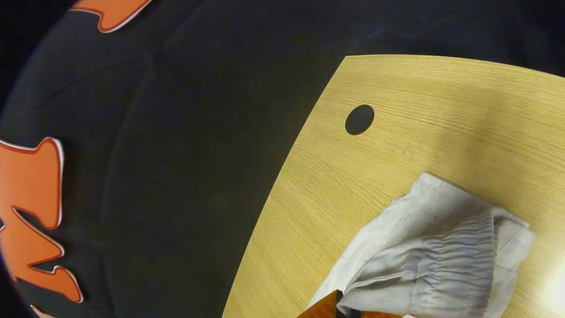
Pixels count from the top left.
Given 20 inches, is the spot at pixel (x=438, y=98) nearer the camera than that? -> Yes.
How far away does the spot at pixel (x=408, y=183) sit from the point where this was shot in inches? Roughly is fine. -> 9
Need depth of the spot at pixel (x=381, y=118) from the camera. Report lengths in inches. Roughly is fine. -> 12
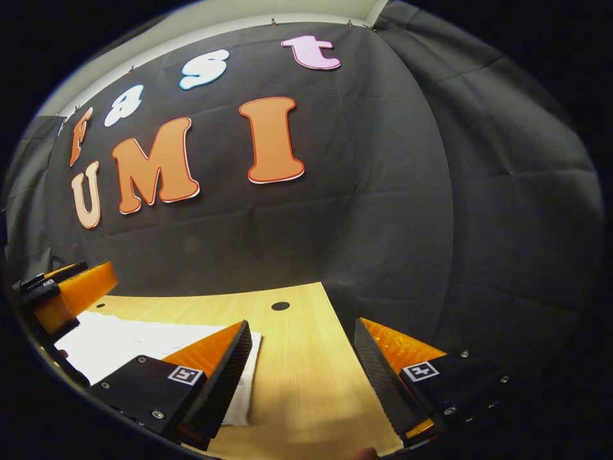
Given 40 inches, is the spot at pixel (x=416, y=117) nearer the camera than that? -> Yes.
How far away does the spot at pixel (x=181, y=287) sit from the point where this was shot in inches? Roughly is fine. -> 24
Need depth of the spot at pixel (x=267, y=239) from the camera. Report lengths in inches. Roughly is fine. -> 24
